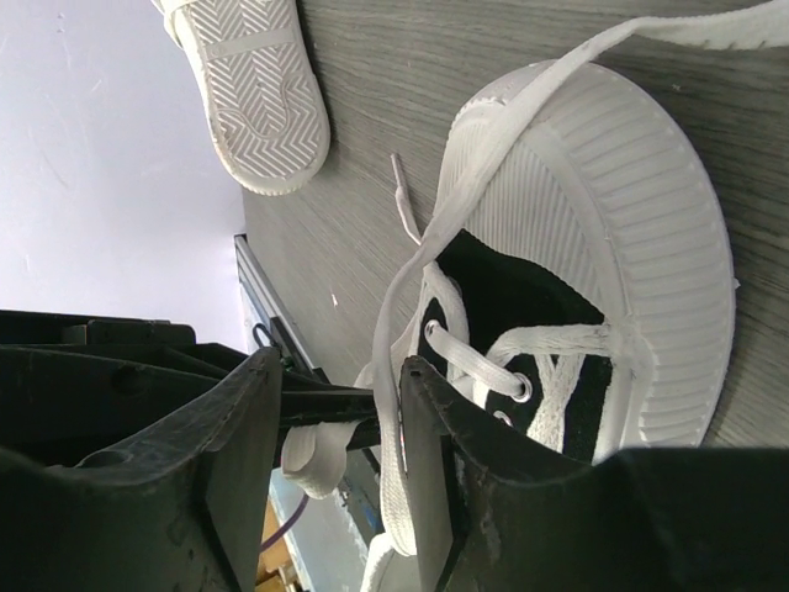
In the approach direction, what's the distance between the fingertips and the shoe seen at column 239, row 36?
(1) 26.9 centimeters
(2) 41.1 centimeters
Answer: (1)
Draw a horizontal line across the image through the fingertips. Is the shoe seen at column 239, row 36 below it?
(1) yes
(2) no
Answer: (2)
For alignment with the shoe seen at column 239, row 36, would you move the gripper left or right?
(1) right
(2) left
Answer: (2)
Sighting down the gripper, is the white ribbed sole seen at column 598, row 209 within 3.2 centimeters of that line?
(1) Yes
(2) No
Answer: (2)
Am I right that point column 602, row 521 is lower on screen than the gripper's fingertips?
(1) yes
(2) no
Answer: (1)
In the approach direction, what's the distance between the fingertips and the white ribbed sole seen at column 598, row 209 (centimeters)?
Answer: 1.2 centimeters
